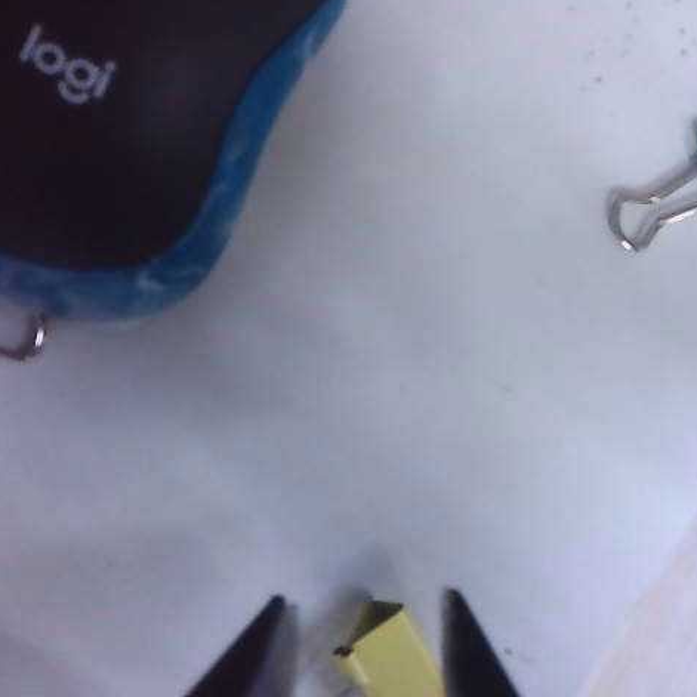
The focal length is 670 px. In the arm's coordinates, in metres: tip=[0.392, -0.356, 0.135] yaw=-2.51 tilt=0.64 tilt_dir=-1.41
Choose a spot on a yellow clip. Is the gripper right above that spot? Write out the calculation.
Yellow clip: at (389, 657)
Spot straight below the gripper: (316, 534)
Error right in the picture ≈ 0.015 m
Error up in the picture ≈ -0.023 m
Picture right, in the arm's axes = (cos(yaw), sin(yaw)) = (cos(-2.51), sin(-2.51)) = (-0.807, -0.590)
Picture up, in the arm's axes = (-sin(yaw), cos(yaw)) = (0.590, -0.807)
Move = error right × picture right + error up × picture up = 0.015 × (-0.807, -0.590) + (-0.023) × (0.590, -0.807) = (-0.026, 0.010) m
Target = tip + move = (0.392, -0.356) + (-0.026, 0.010) = (0.366, -0.346) m
Length of the move = √((-0.026)² + 0.010²) = 0.028 m
Lined up (within 0.02 m)? 0.028 ≥ 0.02, so no
